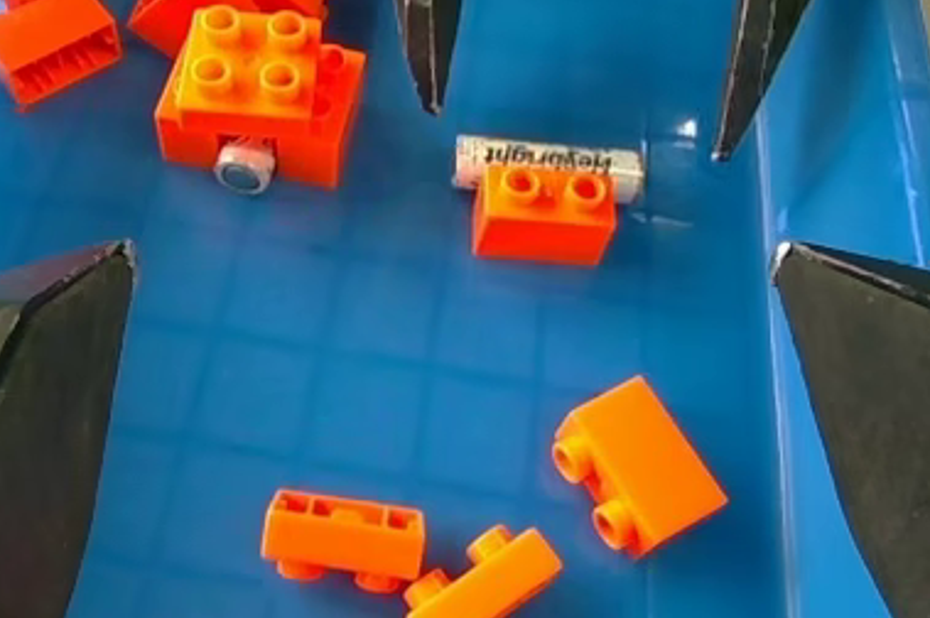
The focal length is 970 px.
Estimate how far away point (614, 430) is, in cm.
19.2
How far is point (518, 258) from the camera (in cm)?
22.8
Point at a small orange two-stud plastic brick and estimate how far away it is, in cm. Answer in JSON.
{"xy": [315, 533], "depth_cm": 18.0}
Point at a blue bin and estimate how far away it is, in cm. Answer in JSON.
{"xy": [325, 342], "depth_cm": 21.6}
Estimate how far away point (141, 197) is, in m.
0.232
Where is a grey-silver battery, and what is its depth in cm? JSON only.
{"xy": [472, 150], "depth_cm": 23.0}
